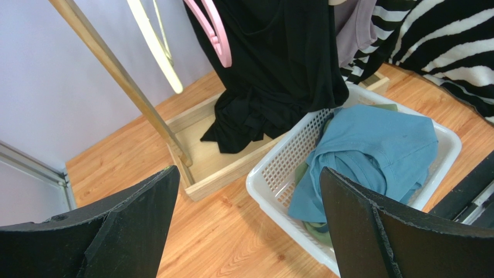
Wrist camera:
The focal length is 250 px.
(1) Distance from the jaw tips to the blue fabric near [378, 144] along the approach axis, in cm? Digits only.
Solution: 20.0
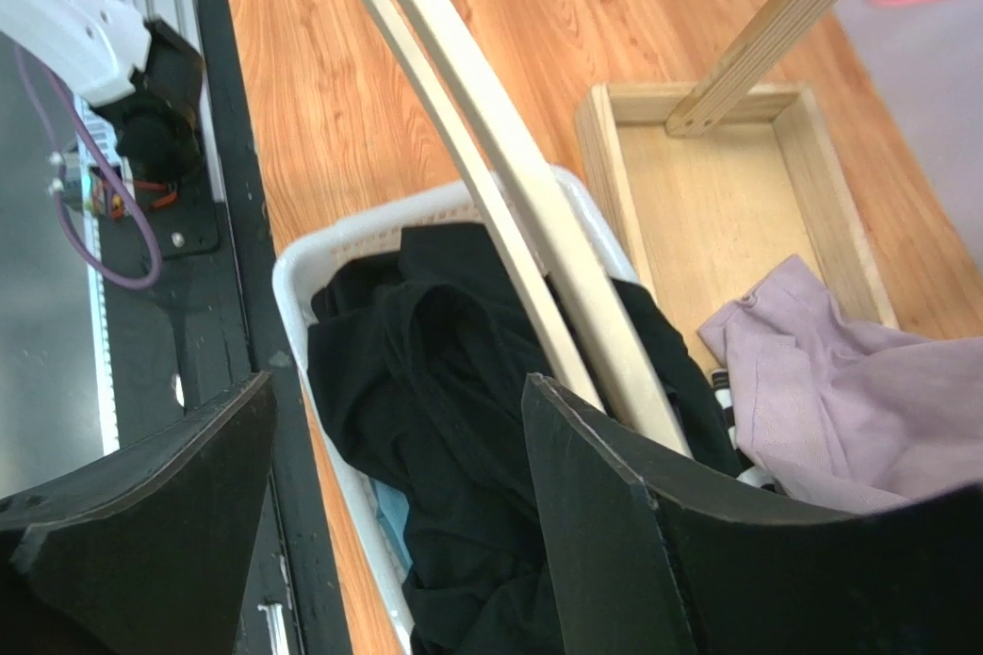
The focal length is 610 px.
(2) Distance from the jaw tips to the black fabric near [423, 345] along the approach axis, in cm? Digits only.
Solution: 14.1
